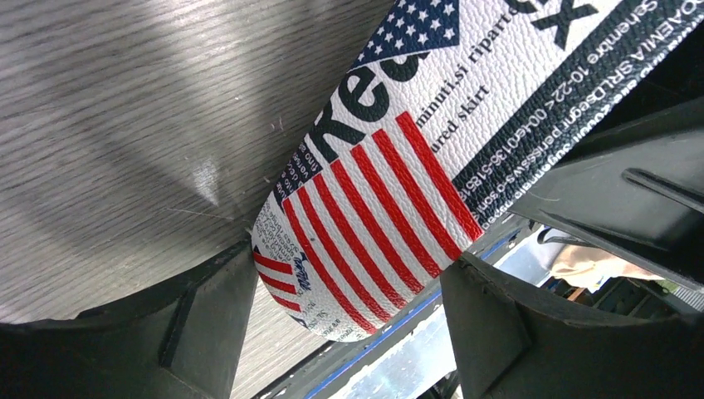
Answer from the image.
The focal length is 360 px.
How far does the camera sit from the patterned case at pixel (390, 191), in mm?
90
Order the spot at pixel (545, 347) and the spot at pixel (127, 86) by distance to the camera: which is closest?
spot at pixel (545, 347)
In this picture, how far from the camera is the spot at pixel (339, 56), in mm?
120
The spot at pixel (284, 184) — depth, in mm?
111
